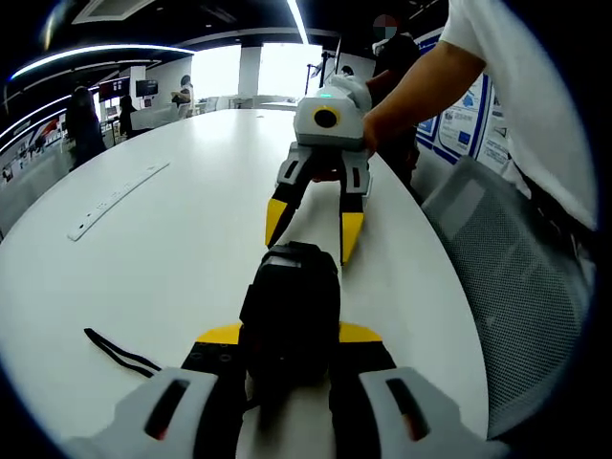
the tape measure at <290, 306> depth from viewpoint: 3.4 inches
the point at <254, 84> depth from viewpoint: 169.4 inches
viewer distance to the point at <144, 212>: 9.6 inches
